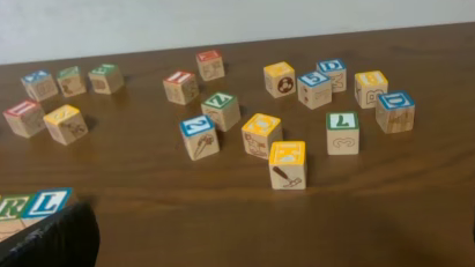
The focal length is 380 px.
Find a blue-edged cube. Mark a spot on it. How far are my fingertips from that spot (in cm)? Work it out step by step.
Where the fingertips would meet: at (279, 235), depth ~ 9.5 cm
Blue-edged cube: at (395, 104), depth ~ 37.6 cm
Ahead = object depth - fingertip depth = 37.6 - 9.5 = 28.1 cm
Right of the fingertips ~ 11.6 cm
Down from the fingertips ~ -2.8 cm
Straight-line distance = sqrt(ahead**2 + right**2 + down**2) = sqrt(28.1**2 + 11.6**2 + (-2.8)**2) = 30.5 cm
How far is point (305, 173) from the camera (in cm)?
32.4
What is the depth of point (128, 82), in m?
0.544
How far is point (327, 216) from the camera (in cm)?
30.3
